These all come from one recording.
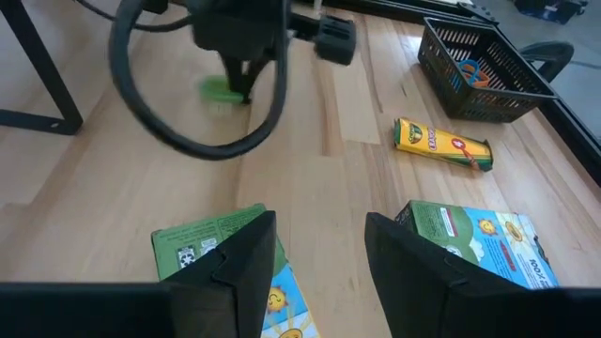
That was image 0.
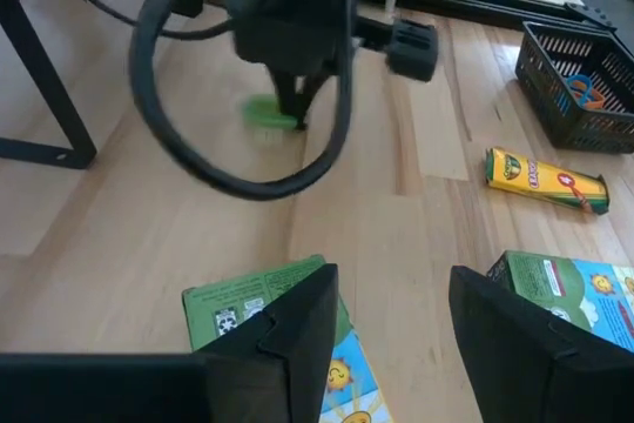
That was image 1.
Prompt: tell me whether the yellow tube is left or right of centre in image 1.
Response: right

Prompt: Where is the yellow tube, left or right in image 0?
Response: right

